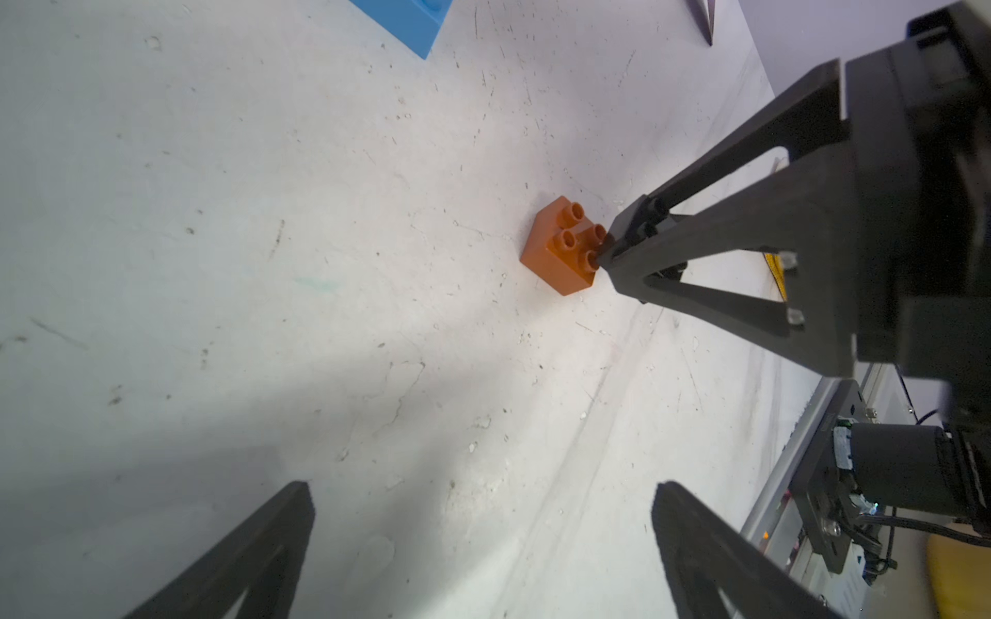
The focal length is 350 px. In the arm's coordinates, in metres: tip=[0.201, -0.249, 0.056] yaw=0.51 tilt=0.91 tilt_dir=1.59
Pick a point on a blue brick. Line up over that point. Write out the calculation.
Blue brick: at (418, 22)
Spot straight below the gripper: (434, 482)
Gap right in the image ≈ -0.025 m
Gap up in the image ≈ 0.172 m
Image right, in the arm's axes = (cos(yaw), sin(yaw)) = (cos(0.51), sin(0.51)) = (0.873, 0.488)
Image up, in the arm's axes = (-sin(yaw), cos(yaw)) = (-0.488, 0.873)
Move = gap right × image right + gap up × image up = -0.025 × (0.873, 0.488) + 0.172 × (-0.488, 0.873) = (-0.106, 0.138) m
New position = tip + move = (0.201, -0.249) + (-0.106, 0.138) = (0.095, -0.111) m
Distance to move = √((-0.106)² + 0.138²) = 0.174 m
Already lined up (within 0.02 m)? 0.174 ≥ 0.02, so no
